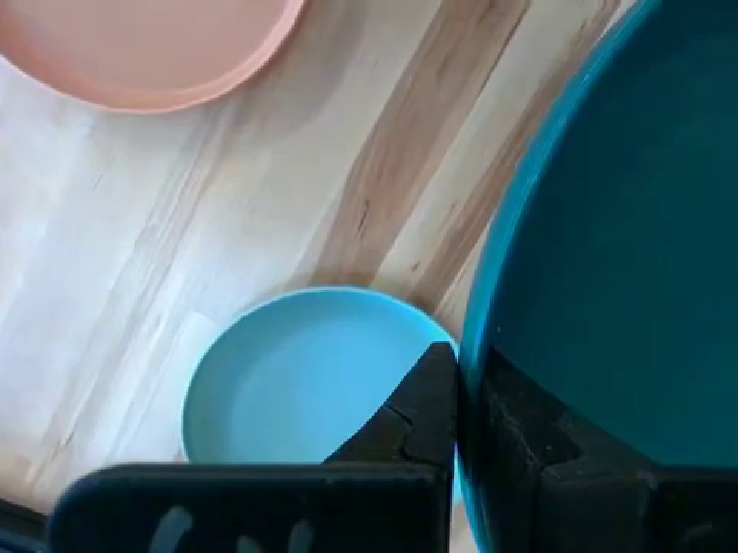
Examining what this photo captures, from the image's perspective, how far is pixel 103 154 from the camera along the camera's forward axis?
29.4 cm

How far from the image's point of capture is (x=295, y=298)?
0.29 m

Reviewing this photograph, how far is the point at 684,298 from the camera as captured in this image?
126 millimetres

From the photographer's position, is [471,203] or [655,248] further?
[471,203]

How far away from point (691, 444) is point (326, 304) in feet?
0.68

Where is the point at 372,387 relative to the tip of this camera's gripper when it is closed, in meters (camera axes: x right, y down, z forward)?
(-0.018, 0.052, 0.215)

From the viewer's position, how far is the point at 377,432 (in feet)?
0.22

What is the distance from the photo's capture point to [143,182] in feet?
0.97

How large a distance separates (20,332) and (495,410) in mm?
331

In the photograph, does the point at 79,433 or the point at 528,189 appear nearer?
the point at 528,189

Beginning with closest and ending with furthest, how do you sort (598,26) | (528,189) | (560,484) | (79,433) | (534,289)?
(560,484), (528,189), (534,289), (598,26), (79,433)

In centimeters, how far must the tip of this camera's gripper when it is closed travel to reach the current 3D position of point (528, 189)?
4.3

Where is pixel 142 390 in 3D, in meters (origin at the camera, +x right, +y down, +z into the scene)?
(-0.141, 0.072, 0.326)

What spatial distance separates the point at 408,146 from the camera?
292 mm

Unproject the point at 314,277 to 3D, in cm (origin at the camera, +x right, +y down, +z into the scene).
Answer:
(-3.2, 0.1, 30.9)

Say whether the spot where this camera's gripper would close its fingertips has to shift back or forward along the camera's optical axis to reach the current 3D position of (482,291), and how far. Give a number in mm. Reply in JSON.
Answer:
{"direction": "back", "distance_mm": 20}

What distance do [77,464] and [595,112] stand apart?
368mm

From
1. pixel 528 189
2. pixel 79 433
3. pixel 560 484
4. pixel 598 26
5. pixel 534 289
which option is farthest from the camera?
pixel 79 433

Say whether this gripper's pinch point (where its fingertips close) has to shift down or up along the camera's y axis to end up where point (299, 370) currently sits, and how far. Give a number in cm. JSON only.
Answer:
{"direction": "down", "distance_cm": 4.0}

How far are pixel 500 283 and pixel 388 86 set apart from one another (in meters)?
0.23

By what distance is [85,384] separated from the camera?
325 millimetres

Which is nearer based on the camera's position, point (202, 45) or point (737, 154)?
point (737, 154)

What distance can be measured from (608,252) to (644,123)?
0.100ft

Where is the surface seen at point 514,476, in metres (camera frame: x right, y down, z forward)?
(0.021, 0.028, 0.068)

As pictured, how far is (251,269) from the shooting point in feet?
1.01

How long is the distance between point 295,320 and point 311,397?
0.05m

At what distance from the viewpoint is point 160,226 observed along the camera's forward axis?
0.994ft
